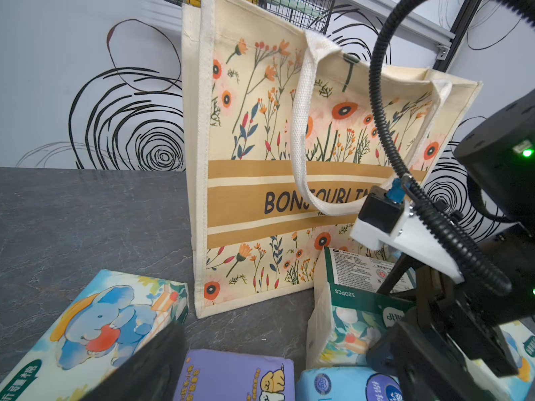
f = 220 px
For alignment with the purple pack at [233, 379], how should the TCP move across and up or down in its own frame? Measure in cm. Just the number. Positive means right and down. -4.6, 11.8
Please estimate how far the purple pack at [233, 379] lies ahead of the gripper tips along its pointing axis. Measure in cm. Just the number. 4.2
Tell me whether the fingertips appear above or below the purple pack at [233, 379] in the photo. above
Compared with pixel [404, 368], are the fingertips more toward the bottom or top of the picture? top
